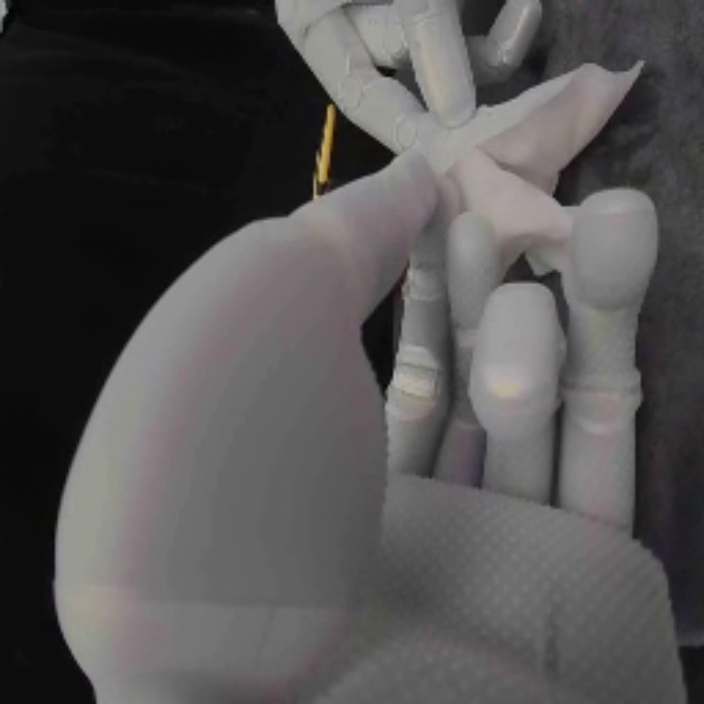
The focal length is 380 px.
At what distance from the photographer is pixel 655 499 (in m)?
0.098

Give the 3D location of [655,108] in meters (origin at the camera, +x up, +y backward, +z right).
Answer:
(0.070, -0.100, 0.116)

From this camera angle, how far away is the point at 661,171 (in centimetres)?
10.1

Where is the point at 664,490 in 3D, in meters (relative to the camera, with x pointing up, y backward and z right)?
(-0.040, -0.095, 0.101)

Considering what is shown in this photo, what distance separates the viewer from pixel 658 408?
3.98 inches

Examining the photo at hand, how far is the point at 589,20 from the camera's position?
12.9 centimetres

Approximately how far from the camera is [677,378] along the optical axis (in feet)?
0.309

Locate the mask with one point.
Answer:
[543, 141]

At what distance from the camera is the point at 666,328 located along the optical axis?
10.0 cm

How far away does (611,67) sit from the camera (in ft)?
0.393

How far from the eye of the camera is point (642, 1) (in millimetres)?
97
